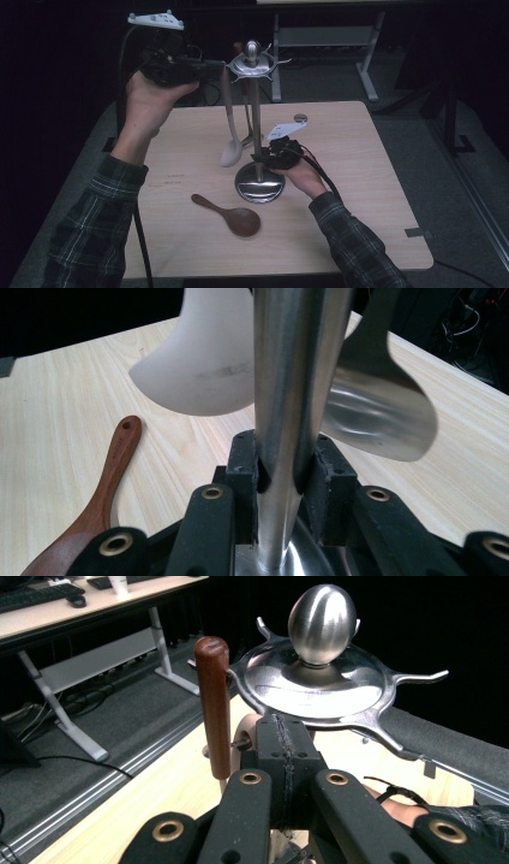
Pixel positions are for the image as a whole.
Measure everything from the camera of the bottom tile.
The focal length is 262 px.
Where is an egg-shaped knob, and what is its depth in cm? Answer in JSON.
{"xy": [322, 620], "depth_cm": 11.4}
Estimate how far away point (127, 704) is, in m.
1.777
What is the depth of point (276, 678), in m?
0.139
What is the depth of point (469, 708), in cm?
120.8
